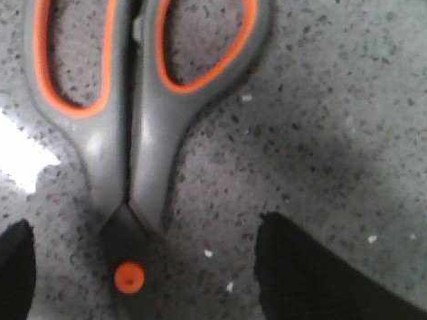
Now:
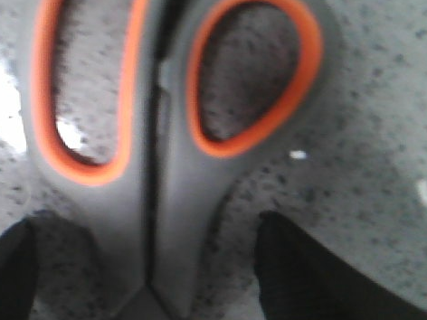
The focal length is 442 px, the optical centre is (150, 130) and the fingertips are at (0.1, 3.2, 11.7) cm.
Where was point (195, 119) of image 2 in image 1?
[162, 62]
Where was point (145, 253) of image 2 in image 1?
[124, 177]
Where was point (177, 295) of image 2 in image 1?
[149, 210]
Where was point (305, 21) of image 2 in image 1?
out of view
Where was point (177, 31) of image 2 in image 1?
out of view
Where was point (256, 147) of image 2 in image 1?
[210, 85]
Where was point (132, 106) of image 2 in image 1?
[112, 52]
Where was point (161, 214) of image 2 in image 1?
[135, 142]
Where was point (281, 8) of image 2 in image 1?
out of view
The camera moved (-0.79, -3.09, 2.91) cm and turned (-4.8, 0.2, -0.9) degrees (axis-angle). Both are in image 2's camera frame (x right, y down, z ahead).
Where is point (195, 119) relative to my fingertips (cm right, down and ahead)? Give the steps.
Same point in image 1: (162, 62)
Lens distortion: small
Corrected for the turn = (162, 62) rotated by (4.8, -0.2, 0.9) degrees = (162, 24)
Shift in y = 24 − 119 = -95 px
Pixels from centre = 24 − 130 = -106 px
Depth = (focal length × move down − pixels from centre × move ahead) ÷ shift = (442 × (-3.09) − (-106) × 2.91) ÷ (-95) = (-1365.78 − (-308.46)) ÷ (-95) = -1057.32 ÷ (-95) = 11.1 cm
Right of the camera = (x − centre x) × depth ÷ focal length = (195 − 150) × 11.1 ÷ 442 = 1.1 cm
Down from the camera = (y − centre y) × depth ÷ focal length = (119 − 130) × 11.1 ÷ 442 = -0.3 cm
Offset = (right, down, depth) − fingertips = (1.1, -0.3, 11.1) − (0.1, 3.2, 11.7) = (1.0, -3.5, -0.6) cm
If I closed now, would that point be between the fingertips? no
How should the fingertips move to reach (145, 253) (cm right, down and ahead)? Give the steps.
Same point in image 1: (124, 177)
Lens distortion: small
Corrected for the turn = (124, 177) rotated by (4.8, -0.2, 0.9) degrees = (122, 139)
Shift in y = 139 − 253 = -114 px
Pixels from centre = 139 − 130 = 9 px
Depth = (focal length × move down − pixels from centre × move ahead) ÷ shift = (442 × (-3.09) − 9 × 2.91) ÷ (-114) = (-1365.78 − 26.19) ÷ (-114) = -1391.97 ÷ (-114) = 12.2 cm
Right of the camera = (x − centre x) × depth ÷ focal length = (145 − 150) × 12.2 ÷ 442 = -0.1 cm
Down from the camera = (y − centre y) × depth ÷ focal length = (253 − 130) × 12.2 ÷ 442 = 3.4 cm
Offset = (right, down, depth) − fingertips = (-0.1, 3.4, 12.2) − (0.1, 3.2, 11.7) = (-0.2, 0.2, 0.5) cm
If I closed now, would that point be between the fingertips? yes
